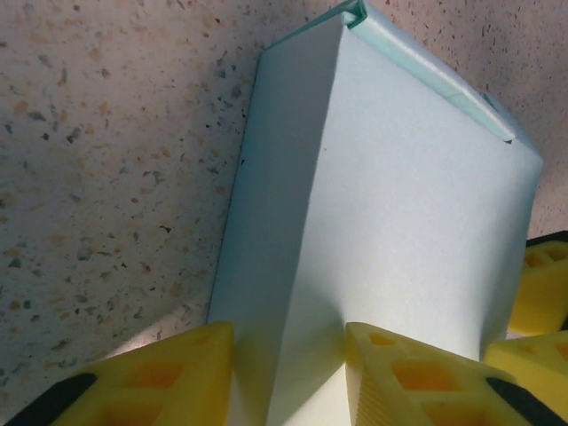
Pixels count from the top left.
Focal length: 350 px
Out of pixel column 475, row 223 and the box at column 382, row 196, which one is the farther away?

Pixel column 475, row 223.

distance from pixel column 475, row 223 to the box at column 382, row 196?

Around 5.7 centimeters.

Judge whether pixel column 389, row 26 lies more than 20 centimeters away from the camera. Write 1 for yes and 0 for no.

0

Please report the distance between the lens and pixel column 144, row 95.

Around 9.3 centimeters.

